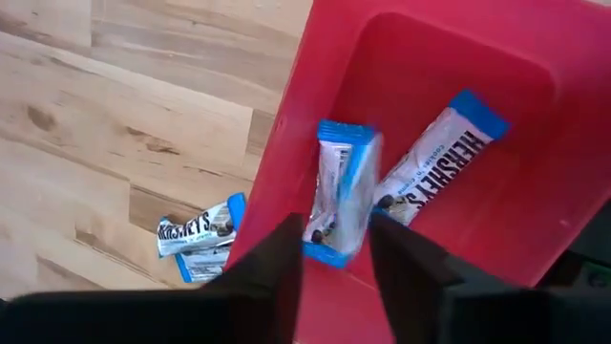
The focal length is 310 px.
Q: The gripper tips — how far from the blue-and-white candy packet at <341, 191>?
A: approx. 0.055 m
Q: What's the depth of the red bin at <496, 182> in this frame?
A: approx. 0.176 m
Q: How big is the sideways gap from the hand to the red bin at <496, 182>, and which way?
A: 0.095 m to the right
